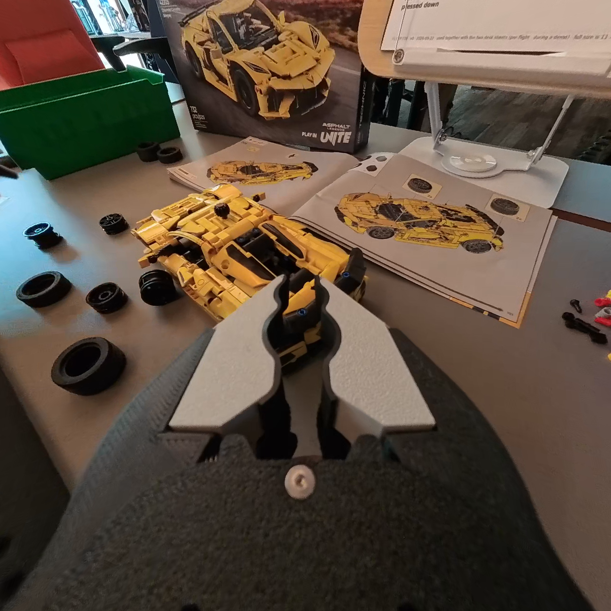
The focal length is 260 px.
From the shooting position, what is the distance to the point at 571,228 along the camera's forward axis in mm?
291

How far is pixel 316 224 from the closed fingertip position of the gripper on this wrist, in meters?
0.168

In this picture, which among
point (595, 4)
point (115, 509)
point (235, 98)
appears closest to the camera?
point (115, 509)

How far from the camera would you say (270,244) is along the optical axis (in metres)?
0.217

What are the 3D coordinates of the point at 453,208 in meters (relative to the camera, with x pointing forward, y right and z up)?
(0.317, 0.183, 0.120)

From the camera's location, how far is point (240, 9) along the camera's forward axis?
384mm

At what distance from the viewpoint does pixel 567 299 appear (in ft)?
0.760

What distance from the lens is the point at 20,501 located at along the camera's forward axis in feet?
0.490

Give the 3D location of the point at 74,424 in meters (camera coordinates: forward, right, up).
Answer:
(0.193, -0.173, -0.089)

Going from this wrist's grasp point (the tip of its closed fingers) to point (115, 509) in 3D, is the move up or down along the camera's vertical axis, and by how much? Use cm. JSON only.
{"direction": "down", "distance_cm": 5.4}

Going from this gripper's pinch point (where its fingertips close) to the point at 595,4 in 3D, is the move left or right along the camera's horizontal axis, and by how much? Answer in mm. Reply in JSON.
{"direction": "right", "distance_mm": 233}

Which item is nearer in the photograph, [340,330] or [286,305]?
[340,330]

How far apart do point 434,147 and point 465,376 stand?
397 mm

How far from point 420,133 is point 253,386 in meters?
0.590

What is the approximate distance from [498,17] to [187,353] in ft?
1.282

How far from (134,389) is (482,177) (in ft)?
1.590

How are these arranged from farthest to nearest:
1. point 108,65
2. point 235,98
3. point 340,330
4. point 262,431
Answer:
1. point 108,65
2. point 235,98
3. point 340,330
4. point 262,431

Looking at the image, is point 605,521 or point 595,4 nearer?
point 605,521

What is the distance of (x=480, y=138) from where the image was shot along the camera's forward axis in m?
2.023

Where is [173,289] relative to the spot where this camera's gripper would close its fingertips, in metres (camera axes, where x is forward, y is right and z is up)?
(0.106, -0.132, 0.001)

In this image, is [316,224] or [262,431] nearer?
[262,431]

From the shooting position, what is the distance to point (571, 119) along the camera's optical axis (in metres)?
2.162

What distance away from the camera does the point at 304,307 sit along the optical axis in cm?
18.2

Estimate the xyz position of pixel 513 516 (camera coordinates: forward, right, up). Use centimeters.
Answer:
(4.8, 3.9, -4.0)

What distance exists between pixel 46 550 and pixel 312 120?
56.0cm

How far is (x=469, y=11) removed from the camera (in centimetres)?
24.9

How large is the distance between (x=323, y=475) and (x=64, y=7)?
1.315 m
